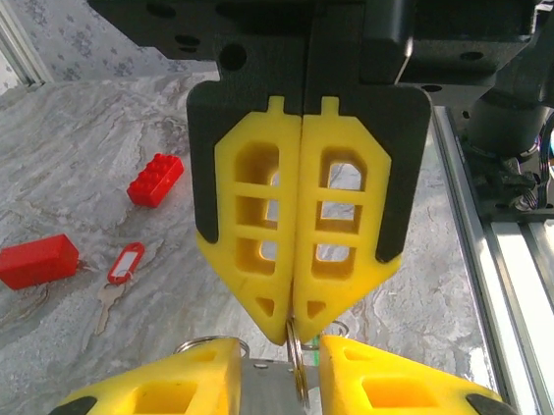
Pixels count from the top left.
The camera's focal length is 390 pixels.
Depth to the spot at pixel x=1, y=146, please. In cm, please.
Roughly 54.7 cm from the viewpoint.
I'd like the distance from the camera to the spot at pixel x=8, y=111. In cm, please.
62.7 cm or so.
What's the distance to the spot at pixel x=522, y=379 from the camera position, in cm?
It's about 24.5 cm away.
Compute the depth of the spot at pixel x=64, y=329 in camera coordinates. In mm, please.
I'd estimate 316 mm.
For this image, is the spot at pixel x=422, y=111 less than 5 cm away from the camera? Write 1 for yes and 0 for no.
0
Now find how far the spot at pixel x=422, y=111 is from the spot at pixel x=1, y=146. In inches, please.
roughly 25.1 in
